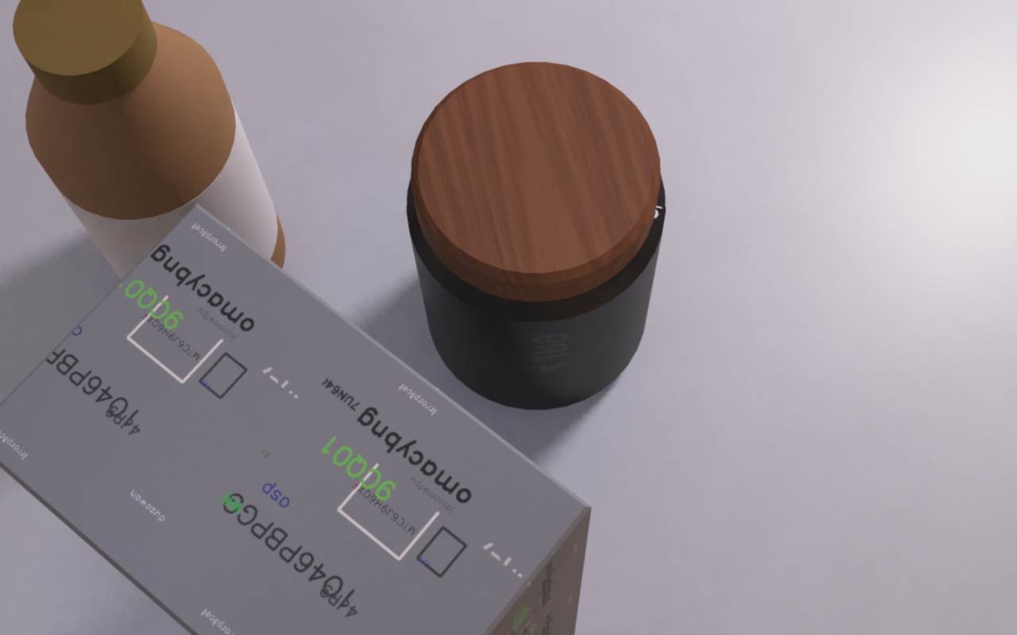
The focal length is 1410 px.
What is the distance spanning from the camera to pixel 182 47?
352mm

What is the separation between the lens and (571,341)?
36.7 centimetres

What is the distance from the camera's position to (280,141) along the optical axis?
18.09 inches

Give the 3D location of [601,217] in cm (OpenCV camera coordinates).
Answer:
(2.2, -2.4, 33.9)

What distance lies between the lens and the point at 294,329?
0.26m

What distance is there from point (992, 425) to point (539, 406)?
135 millimetres

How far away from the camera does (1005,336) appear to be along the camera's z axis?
0.43m

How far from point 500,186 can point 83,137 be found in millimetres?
101

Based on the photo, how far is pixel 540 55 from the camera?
18.49 inches

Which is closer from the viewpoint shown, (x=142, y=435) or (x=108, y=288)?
(x=142, y=435)

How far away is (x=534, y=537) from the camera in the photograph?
24.3 cm

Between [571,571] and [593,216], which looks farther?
[593,216]

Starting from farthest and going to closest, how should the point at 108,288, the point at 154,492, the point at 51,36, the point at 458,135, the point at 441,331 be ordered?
the point at 108,288 → the point at 441,331 → the point at 458,135 → the point at 51,36 → the point at 154,492

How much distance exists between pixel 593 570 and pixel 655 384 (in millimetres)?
60

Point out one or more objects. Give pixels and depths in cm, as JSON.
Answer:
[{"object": "bottle", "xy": [137, 128], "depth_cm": 34.0}]

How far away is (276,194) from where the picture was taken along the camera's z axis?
45.2cm

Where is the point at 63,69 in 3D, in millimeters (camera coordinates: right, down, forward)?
(-101, -56, 319)

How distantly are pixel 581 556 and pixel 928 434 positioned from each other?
0.585 feet
